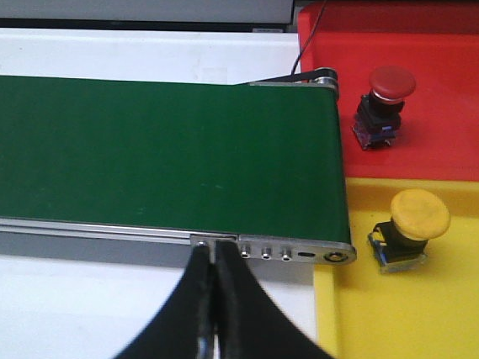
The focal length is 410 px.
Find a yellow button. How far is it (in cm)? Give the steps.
Pixel: (420, 215)
Endpoints: (420, 189), (420, 240)
Apparent span = 240 - 189 = 51 px
Physical span ≈ 3.6 cm
Depth = focal length · physical span / apparent span = 410 · 3.6 / 51 = 28.9 cm
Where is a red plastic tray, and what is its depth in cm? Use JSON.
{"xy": [433, 39], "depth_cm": 49.7}
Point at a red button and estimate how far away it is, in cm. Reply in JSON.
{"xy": [392, 82], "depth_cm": 35.5}
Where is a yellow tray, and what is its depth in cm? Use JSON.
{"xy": [409, 322], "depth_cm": 31.1}
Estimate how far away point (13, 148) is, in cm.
34.4
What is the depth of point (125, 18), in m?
0.541
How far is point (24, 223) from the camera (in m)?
0.306
